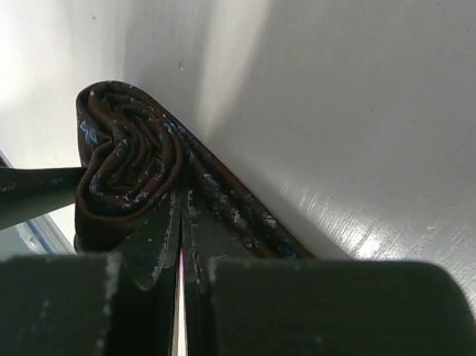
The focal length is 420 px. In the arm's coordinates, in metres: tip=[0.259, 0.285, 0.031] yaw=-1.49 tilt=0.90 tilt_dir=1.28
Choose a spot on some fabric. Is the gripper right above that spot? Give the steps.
Fabric: pixel (139, 153)
Going straight down, the gripper lands at: (175, 194)
Gap right in the picture ≈ -0.014 m
Gap up in the picture ≈ 0.013 m
Picture right, in the arm's axes = (cos(yaw), sin(yaw)) = (cos(-1.49), sin(-1.49)) = (0.081, -0.997)
Picture up, in the arm's axes = (-sin(yaw), cos(yaw)) = (0.997, 0.081)
Move = gap right × picture right + gap up × picture up = -0.014 × (0.081, -0.997) + 0.013 × (0.997, 0.081) = (0.012, 0.015) m
Goal = tip + move = (0.259, 0.285) + (0.012, 0.015) = (0.271, 0.300) m
Length of the move = √(0.012² + 0.015²) = 0.019 m
Lined up (within 0.02 m)? 0.019 < 0.02, so yes
